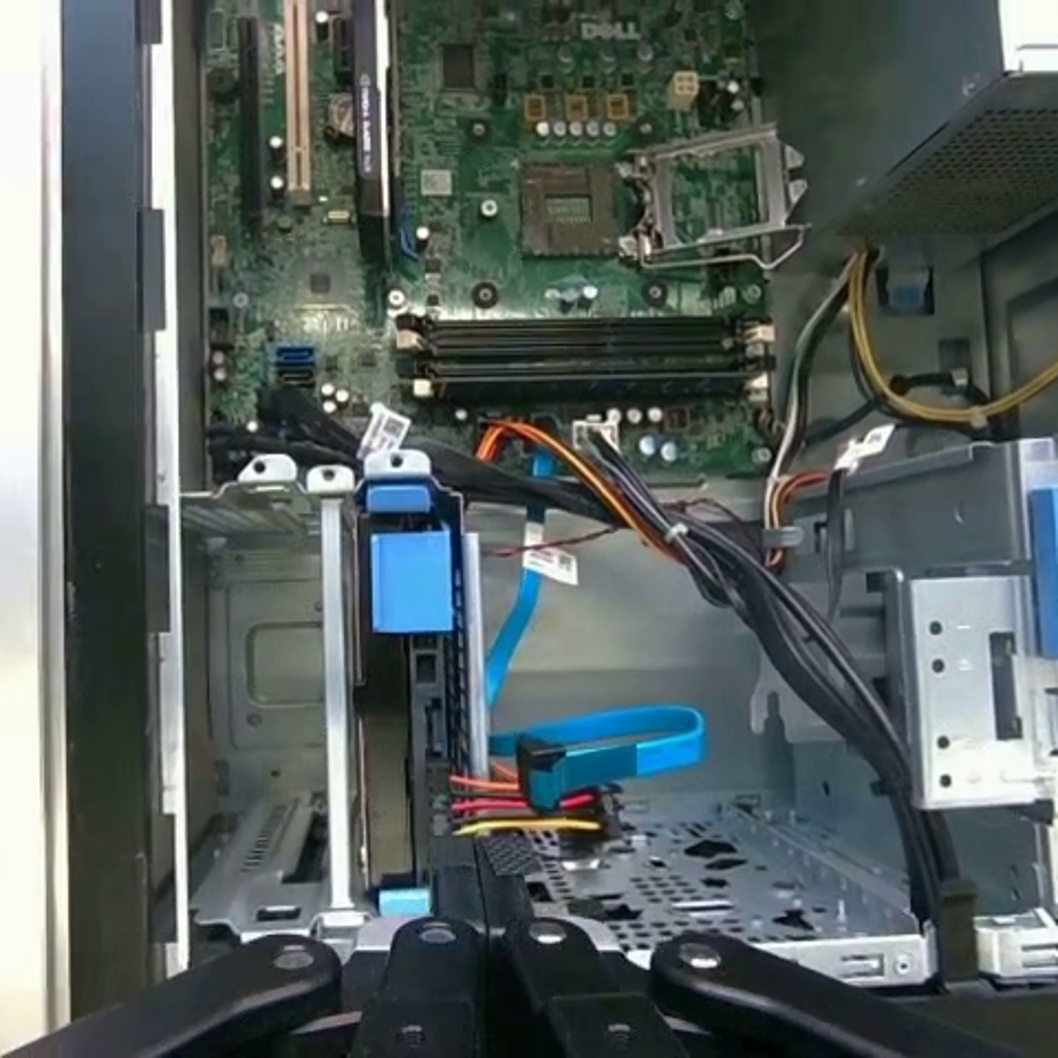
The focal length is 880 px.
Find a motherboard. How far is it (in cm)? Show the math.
Location: (492, 208)
Edges: (208, 240), (799, 240)
Size in pixels = 799 - 208 = 591 px
Real size ≈ 25.0 cm
Distance = focal length · real size / size in pixels = 880 · 25.0 / 591 = 37.2 cm
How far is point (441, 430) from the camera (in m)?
0.371
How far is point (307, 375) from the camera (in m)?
0.368
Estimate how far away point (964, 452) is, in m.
0.248
